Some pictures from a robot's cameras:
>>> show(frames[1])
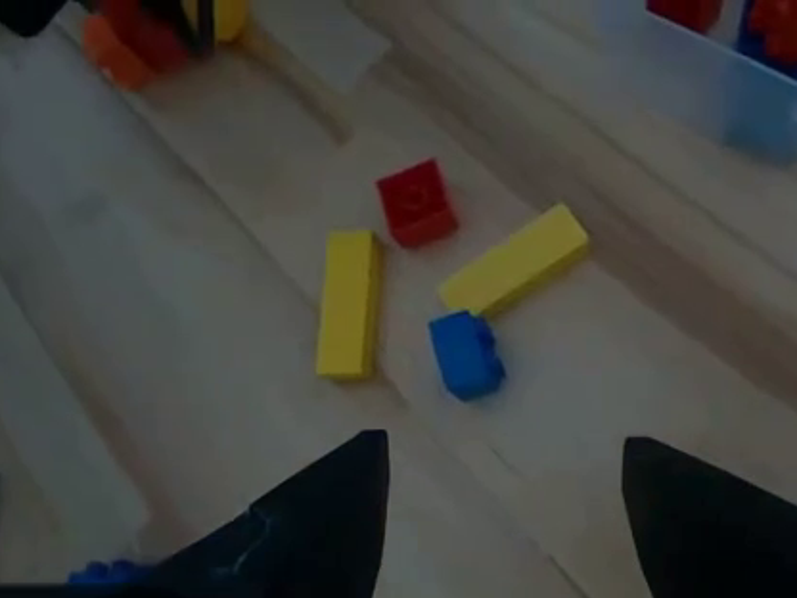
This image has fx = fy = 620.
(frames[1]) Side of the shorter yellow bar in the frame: right.
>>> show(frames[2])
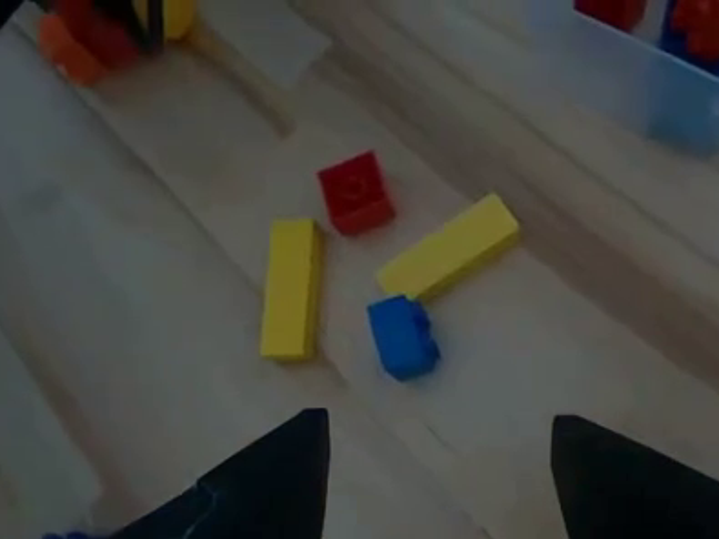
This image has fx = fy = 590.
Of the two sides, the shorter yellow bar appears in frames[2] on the right.
